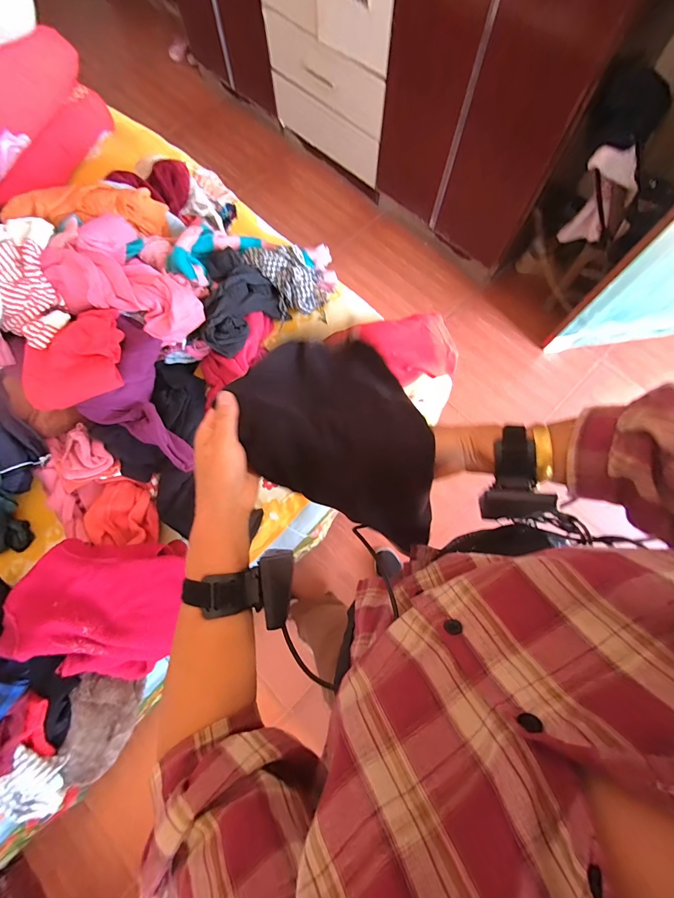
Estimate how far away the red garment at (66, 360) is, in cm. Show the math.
Edges: (23, 360), (120, 360)
Physical size ≈ 20.9 cm
Size in the image = 120 − 23 = 97 px
Focal length ≈ 360 px
Distance from the camera = focal length × physical size ÷ size in the image = 360 × 20.9 ÷ 97 = 77.6 cm
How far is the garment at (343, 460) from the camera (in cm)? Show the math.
Edges: (358, 339), (358, 524)
Physical size ≈ 20.8 cm
Size in the image = 524 − 339 = 185 px
Distance from the camera = focal length × physical size ÷ size in the image = 360 × 20.8 ÷ 185 = 40.5 cm
